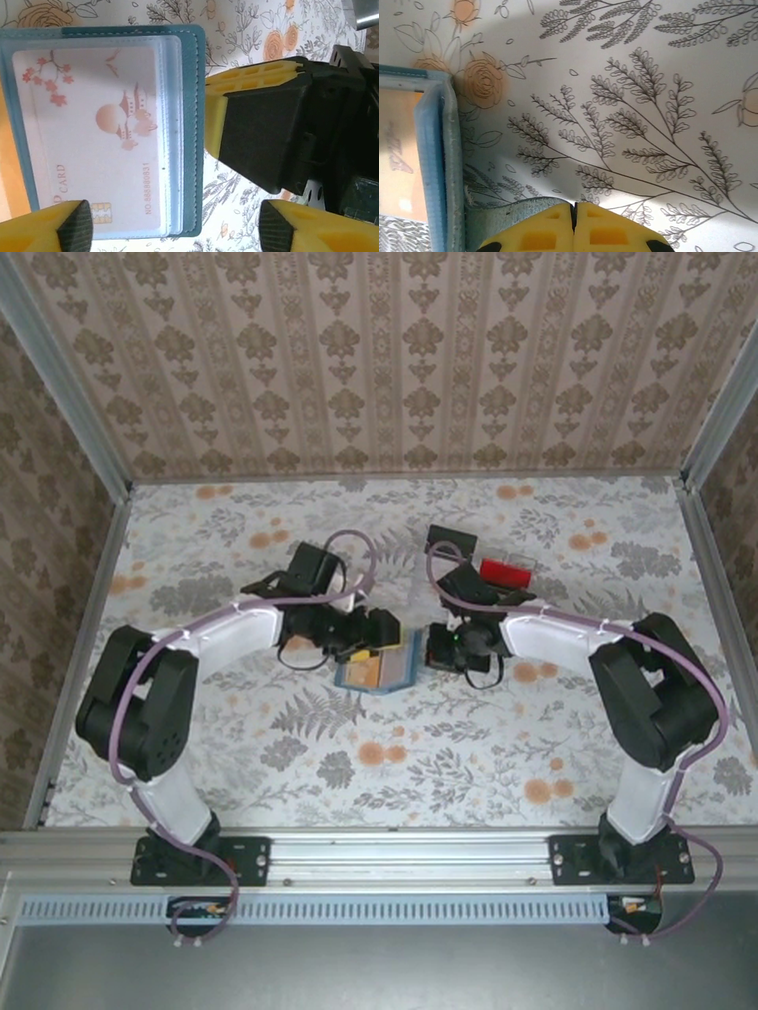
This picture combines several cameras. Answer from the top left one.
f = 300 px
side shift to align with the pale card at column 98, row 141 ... Left: 31 millimetres.
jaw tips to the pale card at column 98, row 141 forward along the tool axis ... 36 millimetres.
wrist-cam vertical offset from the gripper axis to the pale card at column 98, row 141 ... Up: 3 millimetres.
